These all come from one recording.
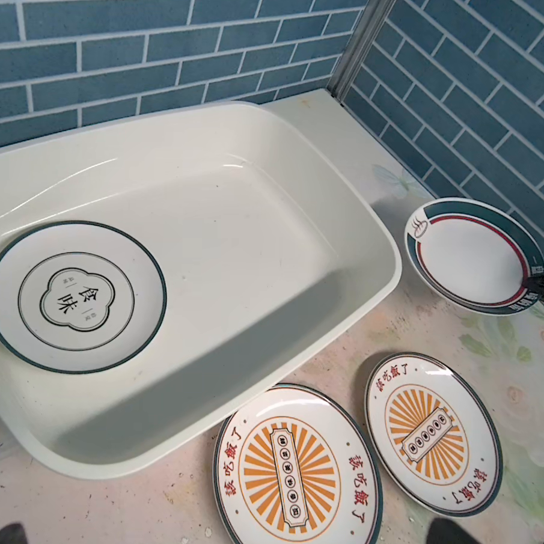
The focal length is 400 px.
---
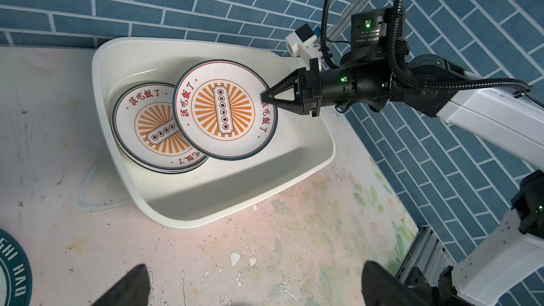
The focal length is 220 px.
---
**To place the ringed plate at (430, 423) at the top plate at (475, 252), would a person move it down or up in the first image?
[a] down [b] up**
b

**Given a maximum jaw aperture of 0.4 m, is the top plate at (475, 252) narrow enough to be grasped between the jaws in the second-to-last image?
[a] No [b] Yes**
b

